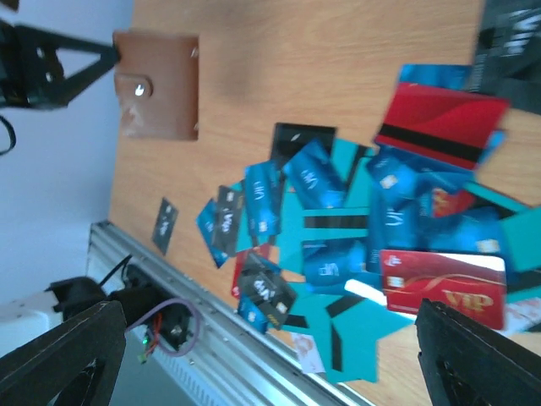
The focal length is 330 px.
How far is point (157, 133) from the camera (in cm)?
34.6
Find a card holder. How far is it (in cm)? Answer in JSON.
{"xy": [156, 71], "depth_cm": 32.5}
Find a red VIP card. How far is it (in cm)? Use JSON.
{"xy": [468, 282], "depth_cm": 24.1}
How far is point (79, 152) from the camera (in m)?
0.70
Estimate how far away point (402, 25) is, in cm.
28.2
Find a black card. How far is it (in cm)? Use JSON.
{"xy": [167, 215], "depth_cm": 54.0}
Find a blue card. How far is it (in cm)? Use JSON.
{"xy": [205, 219], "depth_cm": 47.0}
